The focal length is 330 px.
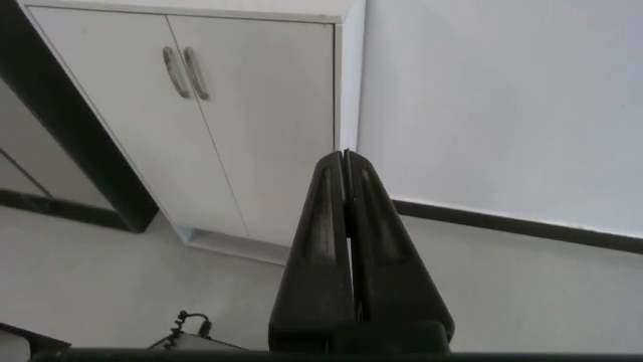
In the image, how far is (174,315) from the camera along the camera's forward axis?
3.099 ft

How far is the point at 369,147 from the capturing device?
0.990 m

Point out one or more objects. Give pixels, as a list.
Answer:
- floor (522, 292)
- handles (192, 73)

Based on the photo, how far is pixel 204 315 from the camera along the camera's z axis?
92.0 centimetres
